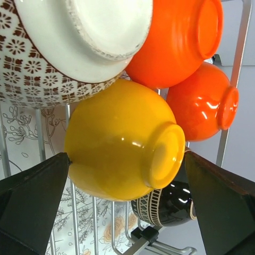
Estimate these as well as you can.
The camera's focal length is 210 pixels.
* **the dark patterned bowl near (170, 204) sideways correction (millimeters; use signs: + is left):** -46
* **depth of the yellow-orange bowl near (118, 133) (millimeters):** 138
* **hand lateral shift for the yellow-orange bowl near (118, 133) (millimeters; count left as positive):** 5
* **lateral correction for the white dotted-pattern bowl near (22, 59):** left
